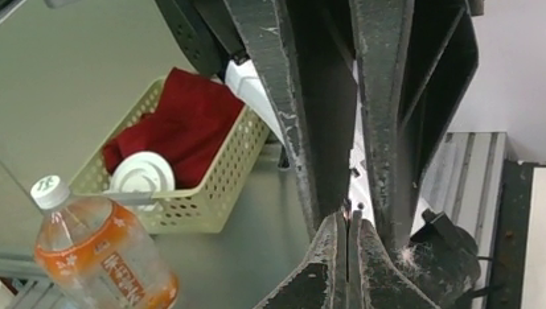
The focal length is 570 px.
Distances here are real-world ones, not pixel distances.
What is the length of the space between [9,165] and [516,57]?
54.13 inches

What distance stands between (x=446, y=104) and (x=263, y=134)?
0.672m

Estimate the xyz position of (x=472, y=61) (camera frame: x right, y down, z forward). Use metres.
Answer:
(0.067, -0.031, 0.185)

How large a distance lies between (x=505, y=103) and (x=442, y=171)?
0.382 feet

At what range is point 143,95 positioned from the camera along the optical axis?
0.921m

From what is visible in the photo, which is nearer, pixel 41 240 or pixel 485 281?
pixel 485 281

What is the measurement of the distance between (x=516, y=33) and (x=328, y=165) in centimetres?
54.1

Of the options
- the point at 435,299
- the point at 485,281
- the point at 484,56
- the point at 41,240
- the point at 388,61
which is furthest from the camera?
the point at 484,56

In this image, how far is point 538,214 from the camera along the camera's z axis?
59.7 cm

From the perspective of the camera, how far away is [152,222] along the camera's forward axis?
76.1 cm

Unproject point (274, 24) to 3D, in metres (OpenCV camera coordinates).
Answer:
(0.001, -0.034, 0.153)

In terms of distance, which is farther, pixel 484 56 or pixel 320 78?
pixel 484 56

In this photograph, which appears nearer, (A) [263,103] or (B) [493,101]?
(A) [263,103]

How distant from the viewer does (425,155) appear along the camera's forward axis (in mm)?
173

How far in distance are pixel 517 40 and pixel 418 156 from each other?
530mm

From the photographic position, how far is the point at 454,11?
0.530 feet

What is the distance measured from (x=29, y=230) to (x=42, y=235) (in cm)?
131.2

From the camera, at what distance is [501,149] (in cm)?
68.7

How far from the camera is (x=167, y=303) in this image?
25.82 inches

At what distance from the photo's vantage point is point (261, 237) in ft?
2.339

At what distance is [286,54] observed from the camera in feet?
0.505

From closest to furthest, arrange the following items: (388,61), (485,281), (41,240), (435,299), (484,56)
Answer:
1. (388,61)
2. (435,299)
3. (485,281)
4. (41,240)
5. (484,56)

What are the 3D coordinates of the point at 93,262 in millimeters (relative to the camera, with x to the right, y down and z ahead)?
(-171, 105, 578)
